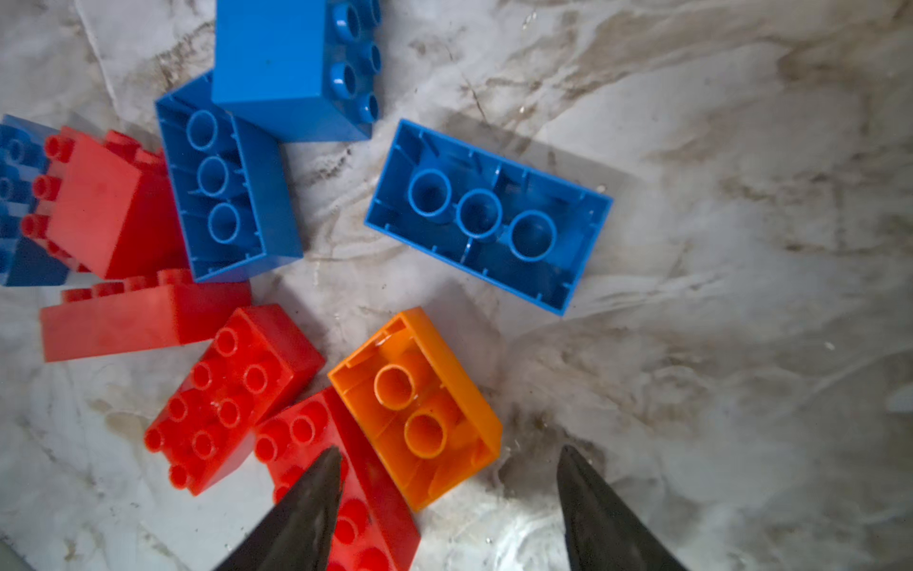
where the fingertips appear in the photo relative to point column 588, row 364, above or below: below
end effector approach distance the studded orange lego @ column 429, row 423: 1.2 centimetres
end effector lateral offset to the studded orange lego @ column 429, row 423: 0.7 centimetres left
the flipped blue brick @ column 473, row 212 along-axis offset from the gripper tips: 3.5 centimetres
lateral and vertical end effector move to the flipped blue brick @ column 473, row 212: 0.7 centimetres right; 6.2 centimetres up
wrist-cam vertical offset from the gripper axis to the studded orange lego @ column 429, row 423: 0.3 centimetres up
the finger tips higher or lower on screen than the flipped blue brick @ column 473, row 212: lower
